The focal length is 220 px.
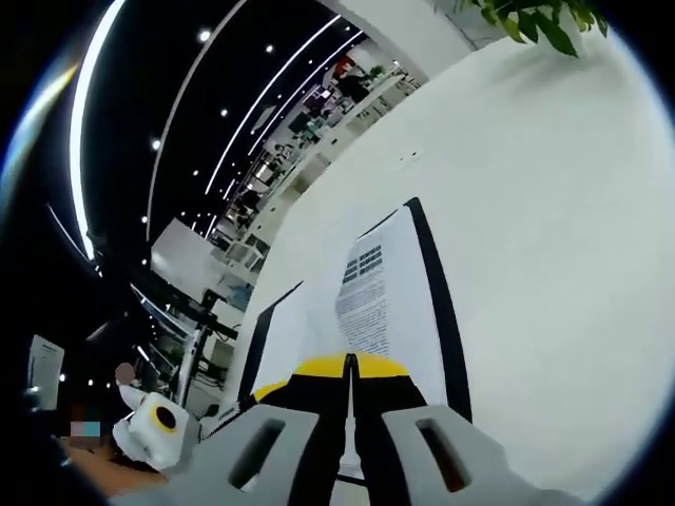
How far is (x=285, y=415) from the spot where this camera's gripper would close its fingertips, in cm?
7.7

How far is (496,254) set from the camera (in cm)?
15.3

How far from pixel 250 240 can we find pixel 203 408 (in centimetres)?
249.2

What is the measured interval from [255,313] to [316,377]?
587mm

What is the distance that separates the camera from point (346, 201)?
501mm

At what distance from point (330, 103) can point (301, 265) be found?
4.714 m

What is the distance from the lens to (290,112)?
5170 mm

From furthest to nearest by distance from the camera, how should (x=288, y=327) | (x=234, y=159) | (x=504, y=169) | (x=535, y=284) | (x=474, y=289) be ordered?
(x=234, y=159)
(x=288, y=327)
(x=504, y=169)
(x=474, y=289)
(x=535, y=284)

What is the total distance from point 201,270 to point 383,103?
16.646ft

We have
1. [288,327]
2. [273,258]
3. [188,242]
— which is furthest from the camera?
[188,242]

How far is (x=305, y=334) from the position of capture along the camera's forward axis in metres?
0.299

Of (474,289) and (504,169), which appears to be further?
(504,169)

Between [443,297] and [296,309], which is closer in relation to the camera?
[443,297]

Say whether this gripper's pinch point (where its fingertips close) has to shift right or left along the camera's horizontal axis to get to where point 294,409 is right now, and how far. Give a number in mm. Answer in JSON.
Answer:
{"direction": "left", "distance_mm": 21}

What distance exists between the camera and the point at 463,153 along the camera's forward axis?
0.828ft

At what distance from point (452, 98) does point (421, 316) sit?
0.512m

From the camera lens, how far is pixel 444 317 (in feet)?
0.526

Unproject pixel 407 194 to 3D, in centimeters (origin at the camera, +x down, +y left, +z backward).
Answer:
(-9.4, -8.9, -30.8)

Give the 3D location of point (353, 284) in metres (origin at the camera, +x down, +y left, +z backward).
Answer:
(0.031, -0.009, -0.273)

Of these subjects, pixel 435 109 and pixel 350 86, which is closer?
pixel 435 109

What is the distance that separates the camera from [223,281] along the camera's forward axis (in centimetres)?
409.3

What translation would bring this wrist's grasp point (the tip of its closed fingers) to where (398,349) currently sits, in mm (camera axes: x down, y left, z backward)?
(12, -38, -41)

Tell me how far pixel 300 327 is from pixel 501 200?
31.4cm

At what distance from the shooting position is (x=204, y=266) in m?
4.041

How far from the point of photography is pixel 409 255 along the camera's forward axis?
0.227 m

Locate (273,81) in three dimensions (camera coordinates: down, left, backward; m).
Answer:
(-3.909, 1.607, -3.557)

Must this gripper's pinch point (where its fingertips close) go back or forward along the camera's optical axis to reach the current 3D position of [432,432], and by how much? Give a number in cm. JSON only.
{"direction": "back", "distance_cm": 7.7}
